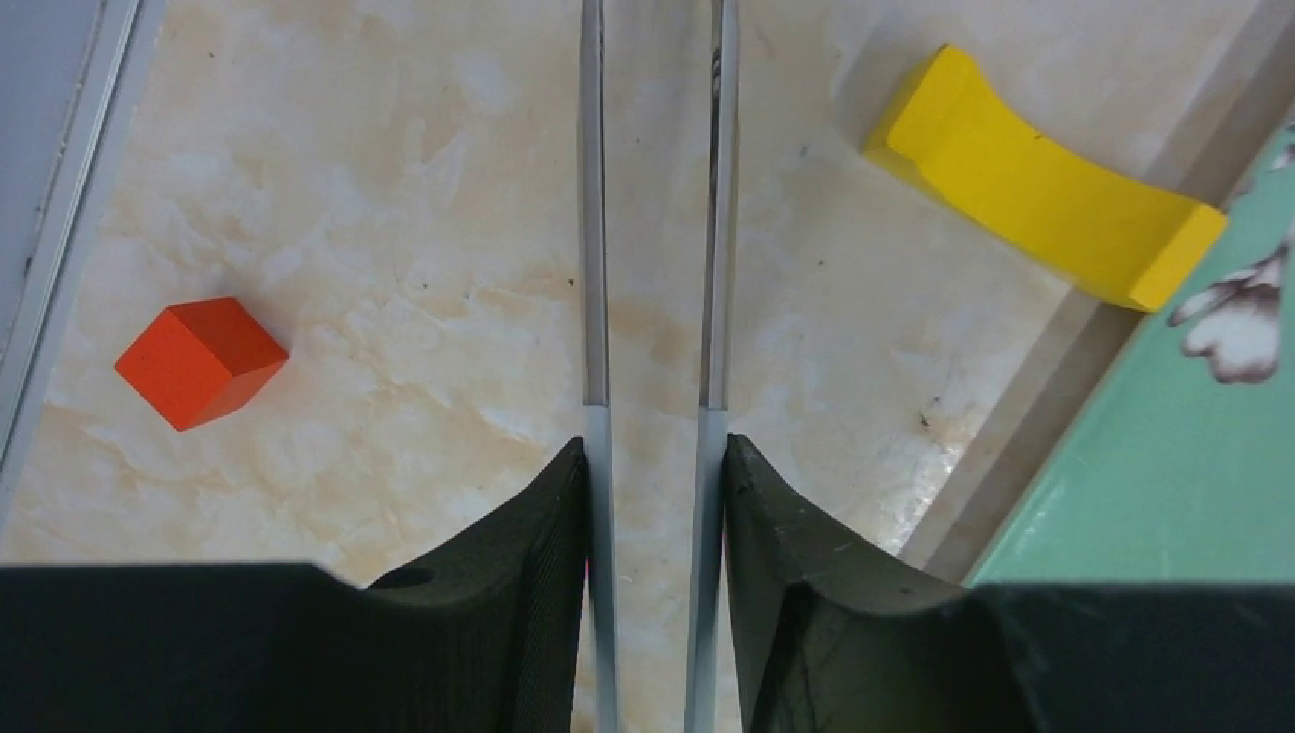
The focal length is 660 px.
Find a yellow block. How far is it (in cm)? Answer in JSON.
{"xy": [1121, 232], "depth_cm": 15.2}
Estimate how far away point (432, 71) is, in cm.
17.6
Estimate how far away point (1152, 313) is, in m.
0.15
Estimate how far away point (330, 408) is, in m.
0.20
